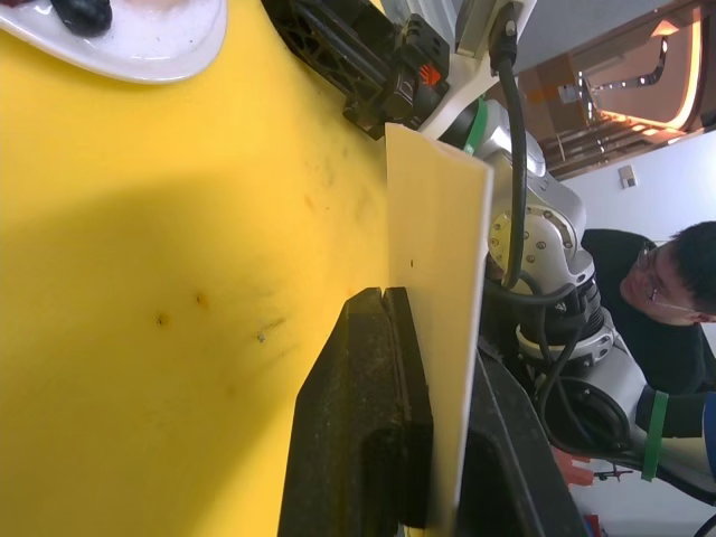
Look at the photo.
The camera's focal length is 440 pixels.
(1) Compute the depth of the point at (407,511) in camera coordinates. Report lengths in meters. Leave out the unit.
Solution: 0.062
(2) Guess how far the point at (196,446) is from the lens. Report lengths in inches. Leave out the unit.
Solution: 4.7
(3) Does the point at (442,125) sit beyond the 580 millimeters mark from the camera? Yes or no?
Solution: no
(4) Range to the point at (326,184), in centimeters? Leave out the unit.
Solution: 22.2
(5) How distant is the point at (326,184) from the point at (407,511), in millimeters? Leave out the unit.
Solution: 180
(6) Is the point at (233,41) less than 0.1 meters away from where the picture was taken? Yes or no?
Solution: no
